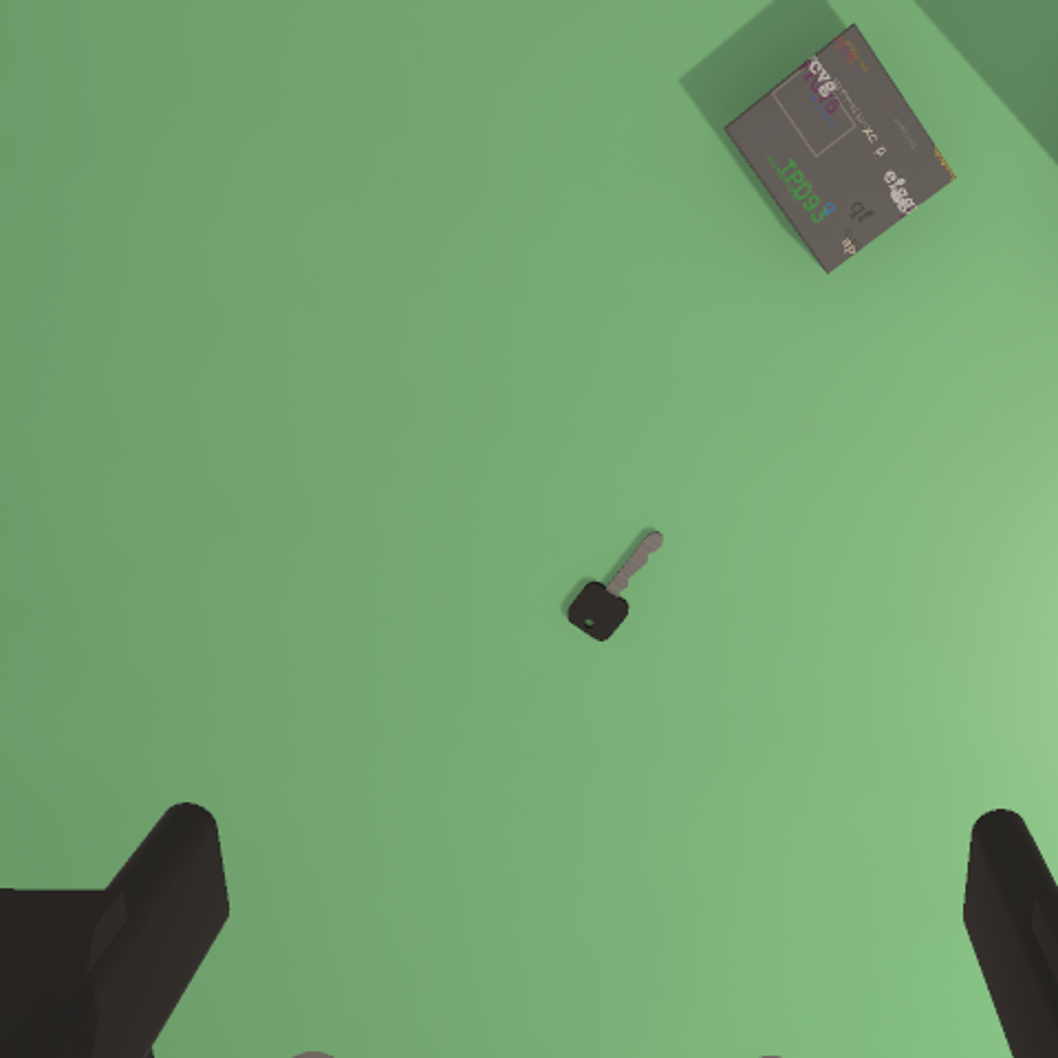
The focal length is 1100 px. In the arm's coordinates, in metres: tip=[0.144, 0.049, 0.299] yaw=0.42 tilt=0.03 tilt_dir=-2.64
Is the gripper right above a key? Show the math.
Key: pixel (609, 598)
Going straight down, the gripper lands at: (680, 374)
Error right in the image: about -0.028 m
Error up in the image: about -0.092 m
Image right, in the arm's axes = (cos(yaw), sin(yaw)) = (cos(0.42), sin(0.42)) = (0.913, 0.408)
Image up, in the arm's axes = (-sin(yaw), cos(yaw)) = (-0.408, 0.913)
Move = error right * image right + error up * image up = -0.028 * (0.913, 0.408) + (-0.092) * (-0.408, 0.913) = (0.012, -0.095) m
New position = tip + move = (0.144, 0.049) + (0.012, -0.095) = (0.156, -0.046) m
Length of the move = sqrt(0.012^2 + (-0.095)^2) = 0.096 m
Lined up (within 0.02 m)? 0.096 >= 0.02, so no
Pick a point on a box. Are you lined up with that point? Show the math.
Box: pixel (840, 150)
Going straight down, the gripper lands at: (680, 374)
Error right in the image: about 0.055 m
Error up in the image: about 0.081 m
Image right, in the arm's axes = (cos(yaw), sin(yaw)) = (cos(0.42), sin(0.42)) = (0.913, 0.408)
Image up, in the arm's axes = (-sin(yaw), cos(yaw)) = (-0.408, 0.913)
Move = error right * image right + error up * image up = 0.055 * (0.913, 0.408) + 0.081 * (-0.408, 0.913) = (0.017, 0.096) m
New position = tip + move = (0.144, 0.049) + (0.017, 0.096) = (0.161, 0.145) m
Length of the move = sqrt(0.017^2 + 0.096^2) = 0.097 m
Lined up (within 0.02 m)? 0.097 >= 0.02, so no
